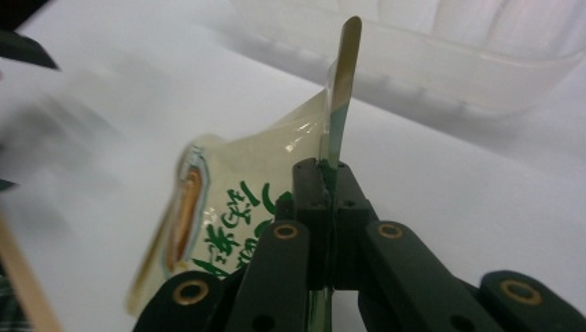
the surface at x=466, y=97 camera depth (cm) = 16.7
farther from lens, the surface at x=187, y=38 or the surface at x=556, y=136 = surface at x=187, y=38
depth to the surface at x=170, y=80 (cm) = 26.3
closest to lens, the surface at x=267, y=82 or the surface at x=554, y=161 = surface at x=554, y=161
